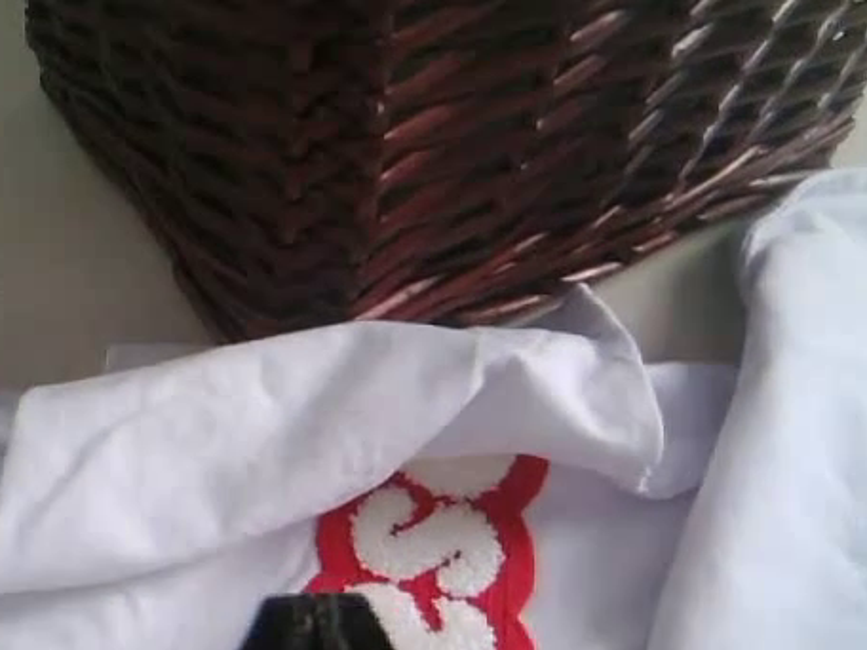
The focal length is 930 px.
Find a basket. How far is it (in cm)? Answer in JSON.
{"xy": [335, 160], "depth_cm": 23.7}
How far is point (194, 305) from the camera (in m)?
0.339
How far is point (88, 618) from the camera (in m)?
0.248
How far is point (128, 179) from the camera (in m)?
0.363
